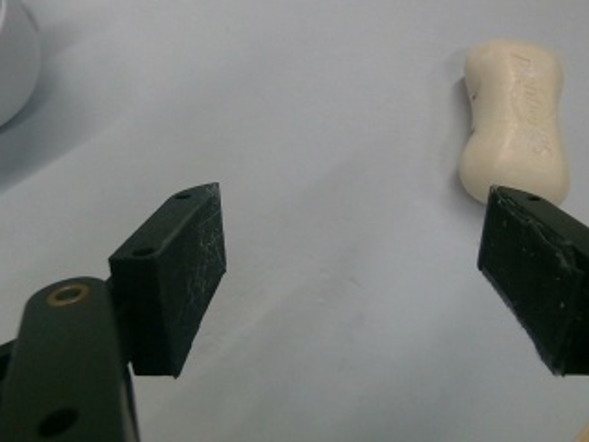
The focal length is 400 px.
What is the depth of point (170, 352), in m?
0.077
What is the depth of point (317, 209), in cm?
19.0
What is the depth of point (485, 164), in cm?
17.9
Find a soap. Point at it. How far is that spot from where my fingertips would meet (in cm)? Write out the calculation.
Where the fingertips would meet: pixel (345, 203), depth ≈ 10.8 cm
Soap: pixel (516, 118), depth ≈ 18.3 cm
Forward = object depth - fingertip depth = 18.3 - 10.8 = 7.5 cm
Right of the fingertips ≈ 8.2 cm
Down from the fingertips ≈ -4.2 cm
Straight-line distance = √(forward² + right² + down²) = √(7.5² + 8.2² + (-4.2)²) = 11.9 cm
